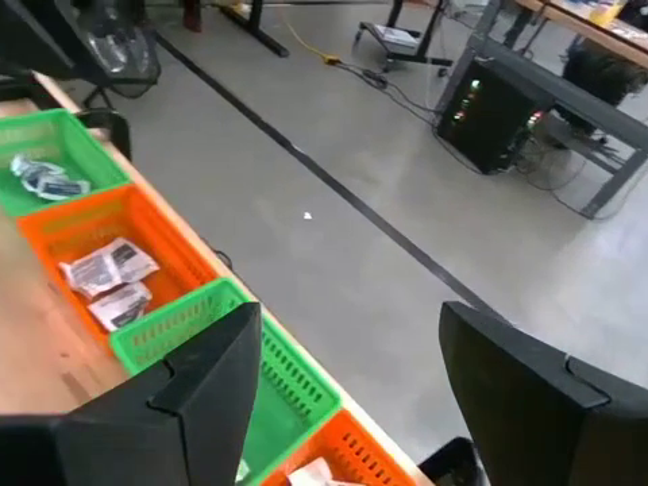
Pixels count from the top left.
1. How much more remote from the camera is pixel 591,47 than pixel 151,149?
0.65 m.
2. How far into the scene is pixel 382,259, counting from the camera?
1.85 m.
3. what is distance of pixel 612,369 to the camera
1.78 m.
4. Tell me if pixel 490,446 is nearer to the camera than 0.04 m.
No.
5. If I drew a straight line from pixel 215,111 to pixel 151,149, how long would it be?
0.49 m.
